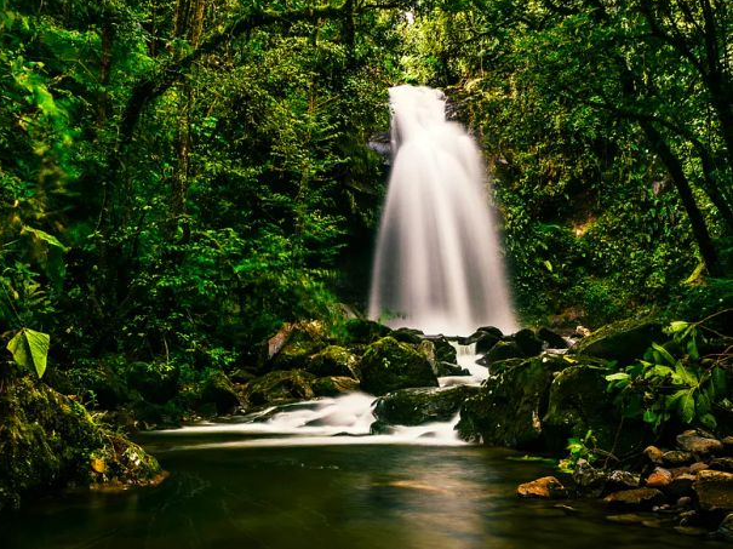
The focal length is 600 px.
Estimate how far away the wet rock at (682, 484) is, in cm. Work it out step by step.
Endpoints: (665, 490), (694, 490)
Real size ≈ 23.5 cm
Apparent size = 694 − 665 = 29 px
Depth = focal length × real size ÷ apparent size = 600 × 23.5 ÷ 29 = 486.2 cm
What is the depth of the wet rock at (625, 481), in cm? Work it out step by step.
Endpoints: (605, 480), (640, 480)
Real size ≈ 30.2 cm
Apparent size = 640 − 605 = 35 px
Depth = focal length × real size ÷ apparent size = 600 × 30.2 ÷ 35 = 517.7 cm
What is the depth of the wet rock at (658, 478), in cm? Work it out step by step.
Endpoints: (644, 479), (672, 479)
Real size ≈ 23.4 cm
Apparent size = 672 − 644 = 28 px
Depth = focal length × real size ÷ apparent size = 600 × 23.4 ÷ 28 = 501.4 cm
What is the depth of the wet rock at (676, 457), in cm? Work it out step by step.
Endpoints: (662, 459), (694, 459)
Real size ≈ 28.2 cm
Apparent size = 694 − 662 = 32 px
Depth = focal length × real size ÷ apparent size = 600 × 28.2 ÷ 32 = 528.8 cm
